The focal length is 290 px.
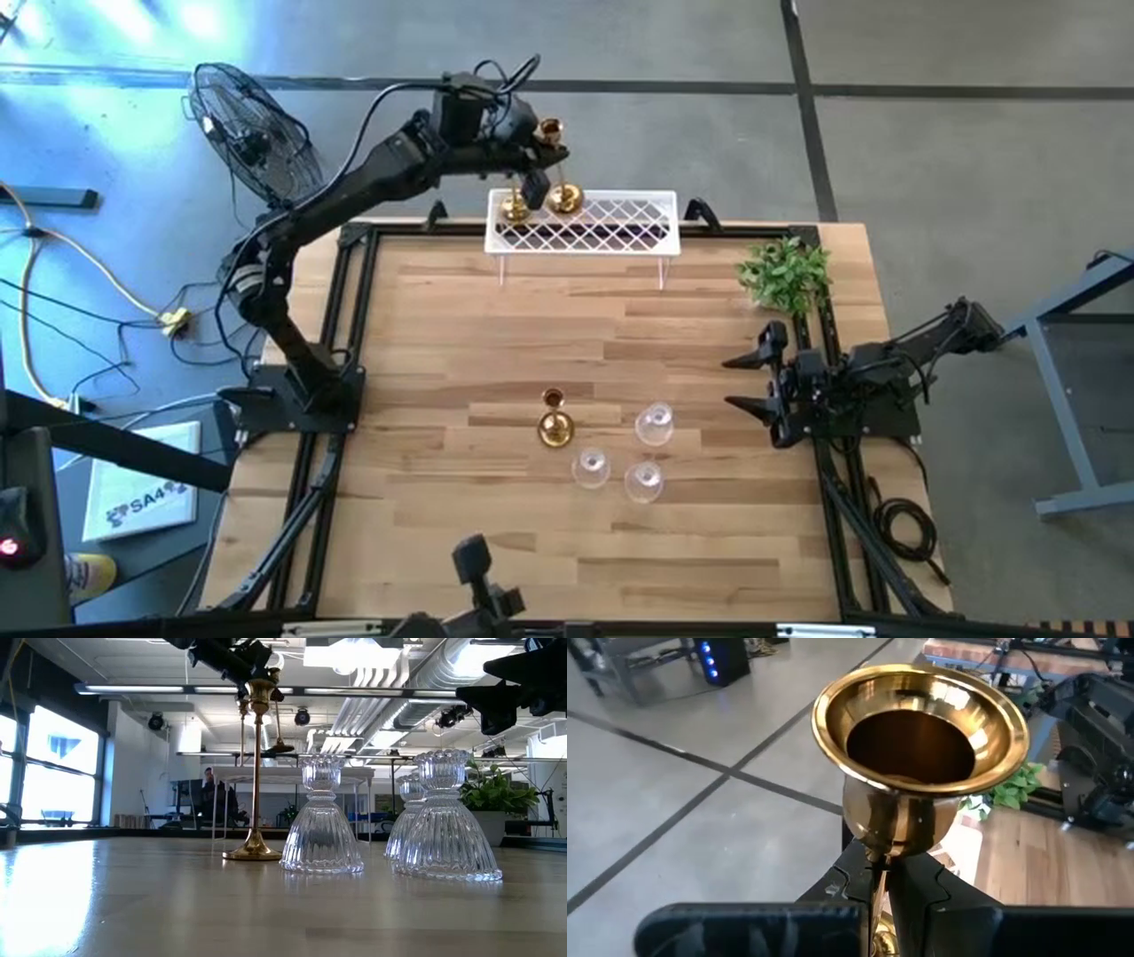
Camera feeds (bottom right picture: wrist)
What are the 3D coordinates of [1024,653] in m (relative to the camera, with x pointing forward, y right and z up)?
(1.296, 0.787, 0.667)

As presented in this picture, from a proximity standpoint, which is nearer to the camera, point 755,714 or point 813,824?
point 813,824

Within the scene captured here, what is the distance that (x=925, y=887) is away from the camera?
0.065 meters

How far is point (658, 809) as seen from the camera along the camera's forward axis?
177.6 centimetres

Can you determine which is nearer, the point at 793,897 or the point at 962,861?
the point at 962,861

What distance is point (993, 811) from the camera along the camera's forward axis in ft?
1.913

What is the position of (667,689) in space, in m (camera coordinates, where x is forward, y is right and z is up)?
(2.935, -1.911, 1.135)

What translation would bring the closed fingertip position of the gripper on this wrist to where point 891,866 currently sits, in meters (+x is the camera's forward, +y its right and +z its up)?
(-0.025, 0.001, -0.001)

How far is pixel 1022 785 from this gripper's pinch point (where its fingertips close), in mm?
442

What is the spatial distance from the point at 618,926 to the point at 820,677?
9.333 ft

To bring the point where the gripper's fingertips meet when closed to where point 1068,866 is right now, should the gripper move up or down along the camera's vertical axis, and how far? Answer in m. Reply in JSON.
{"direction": "down", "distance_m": 0.096}

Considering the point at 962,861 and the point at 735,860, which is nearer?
the point at 962,861

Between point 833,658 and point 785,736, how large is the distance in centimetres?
182.2

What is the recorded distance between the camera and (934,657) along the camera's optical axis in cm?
141.1

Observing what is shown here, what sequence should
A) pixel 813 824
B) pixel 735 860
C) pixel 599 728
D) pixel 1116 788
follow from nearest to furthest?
pixel 1116 788 → pixel 735 860 → pixel 813 824 → pixel 599 728

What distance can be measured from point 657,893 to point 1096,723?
5.736 ft

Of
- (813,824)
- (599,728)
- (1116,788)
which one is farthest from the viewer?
(599,728)

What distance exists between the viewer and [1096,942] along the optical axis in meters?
0.036

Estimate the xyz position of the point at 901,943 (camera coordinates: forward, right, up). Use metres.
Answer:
(0.079, 0.014, -0.040)

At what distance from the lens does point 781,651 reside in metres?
3.808

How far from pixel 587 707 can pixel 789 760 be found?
2.180 m

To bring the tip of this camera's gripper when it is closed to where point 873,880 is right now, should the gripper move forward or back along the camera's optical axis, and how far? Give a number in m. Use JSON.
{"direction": "back", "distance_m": 0.036}

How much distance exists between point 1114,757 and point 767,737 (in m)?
2.231

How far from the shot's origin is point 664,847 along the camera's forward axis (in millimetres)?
1565

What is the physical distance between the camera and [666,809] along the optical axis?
1.776m

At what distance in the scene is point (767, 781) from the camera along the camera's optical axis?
6.432 feet

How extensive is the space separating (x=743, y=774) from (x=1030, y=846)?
73.58 inches
